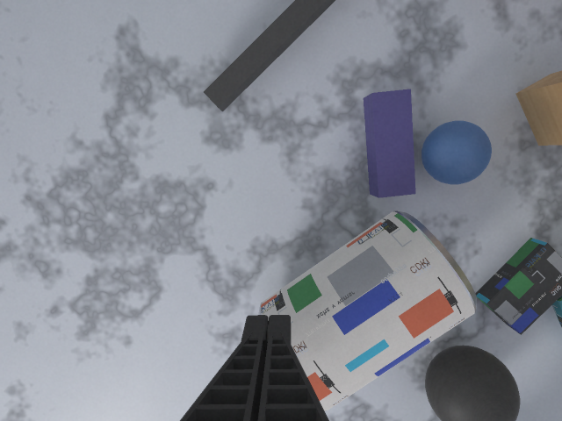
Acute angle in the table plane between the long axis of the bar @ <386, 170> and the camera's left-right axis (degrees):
84°
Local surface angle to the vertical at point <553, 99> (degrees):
0°
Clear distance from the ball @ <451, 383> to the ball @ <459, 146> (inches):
4.4 in
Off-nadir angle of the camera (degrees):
9°
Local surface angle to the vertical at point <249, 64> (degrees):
90°
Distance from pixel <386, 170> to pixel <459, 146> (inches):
1.7 in
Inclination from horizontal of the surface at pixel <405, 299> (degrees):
13°
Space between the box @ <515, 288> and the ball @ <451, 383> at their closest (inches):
1.0 in
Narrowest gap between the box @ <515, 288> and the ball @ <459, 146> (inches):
2.8 in
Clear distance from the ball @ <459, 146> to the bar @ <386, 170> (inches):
0.3 in
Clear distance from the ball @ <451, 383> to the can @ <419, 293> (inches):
1.3 in
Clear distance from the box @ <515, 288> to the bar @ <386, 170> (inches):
3.6 in
